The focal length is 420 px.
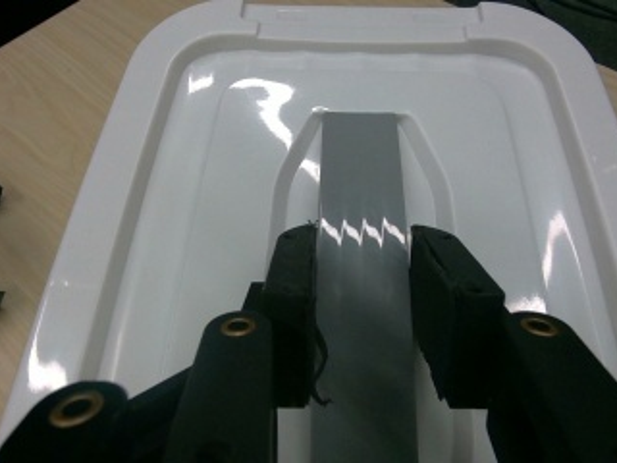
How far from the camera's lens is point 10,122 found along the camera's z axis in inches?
15.13

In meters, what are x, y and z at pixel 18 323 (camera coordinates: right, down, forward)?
(-0.196, 0.062, 0.290)

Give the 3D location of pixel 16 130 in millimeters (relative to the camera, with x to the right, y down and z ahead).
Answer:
(-258, -90, 379)

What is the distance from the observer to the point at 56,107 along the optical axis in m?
0.390

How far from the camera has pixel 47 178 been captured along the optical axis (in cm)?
35.0

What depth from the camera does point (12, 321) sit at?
29.1 cm

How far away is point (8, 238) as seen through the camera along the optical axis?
1.067 feet

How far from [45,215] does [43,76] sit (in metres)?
0.165

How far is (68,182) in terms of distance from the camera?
0.346 metres

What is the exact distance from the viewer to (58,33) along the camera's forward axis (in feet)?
1.449

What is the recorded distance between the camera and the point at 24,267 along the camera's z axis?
12.27 inches

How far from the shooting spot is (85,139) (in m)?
0.367

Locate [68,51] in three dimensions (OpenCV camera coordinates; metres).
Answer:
(-0.239, -0.181, 0.427)
